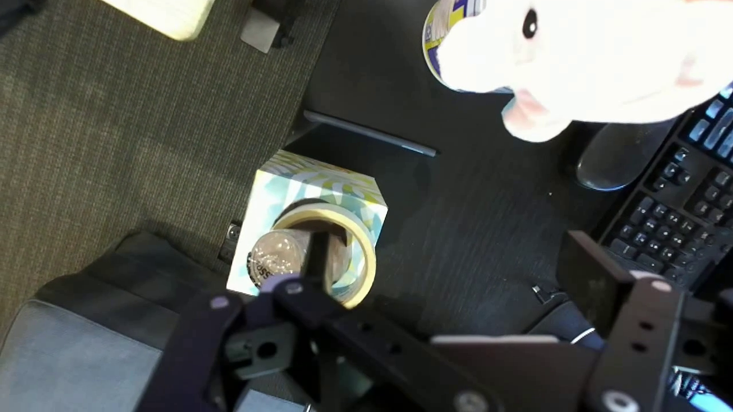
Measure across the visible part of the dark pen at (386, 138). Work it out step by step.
Physical span ~ 15.3 cm
Endpoints: (303, 114), (436, 153)
Span in the image = sqrt((436 - 303)**2 + (153 - 114)**2) = 139 px
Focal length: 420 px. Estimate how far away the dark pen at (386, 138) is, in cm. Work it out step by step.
Distance from the camera = focal length * physical span / span in the image = 420 * 15.3 / 139 = 46.2 cm
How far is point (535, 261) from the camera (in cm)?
52.4
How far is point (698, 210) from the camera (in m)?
0.486
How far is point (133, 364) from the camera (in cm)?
84.9
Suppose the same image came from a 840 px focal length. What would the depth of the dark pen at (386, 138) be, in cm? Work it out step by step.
Distance from the camera = focal length * physical span / span in the image = 840 * 15.3 / 139 = 92.5 cm
